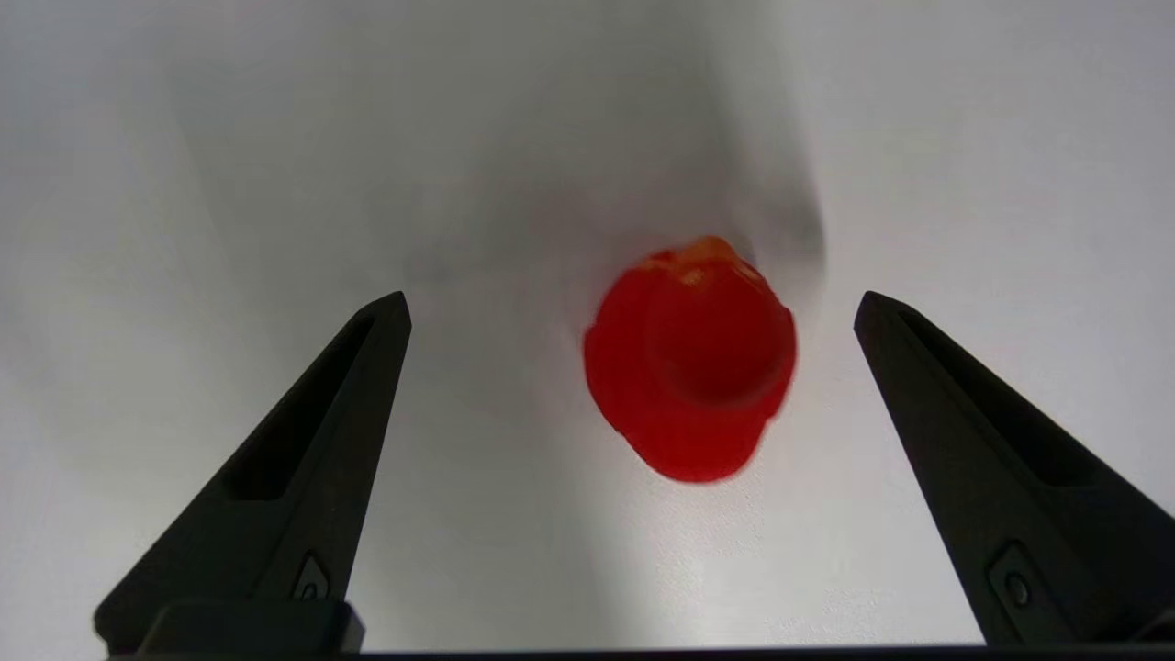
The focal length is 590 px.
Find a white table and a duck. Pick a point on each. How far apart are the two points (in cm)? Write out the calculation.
White table: pixel (229, 166), depth: about 12.4 cm
Duck: pixel (690, 362), depth: about 10.1 cm
Difference in the image plane: about 10.1 cm
Depth difference = 12.4 - 10.1 = 2.3 cm
Total distance = sqrt(difference in the image plane^2 + depth difference^2) = sqrt(10.1^2 + 2.3^2) = 10.4 cm
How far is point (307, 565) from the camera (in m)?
0.074
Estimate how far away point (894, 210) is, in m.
0.141
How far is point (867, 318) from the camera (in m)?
0.116
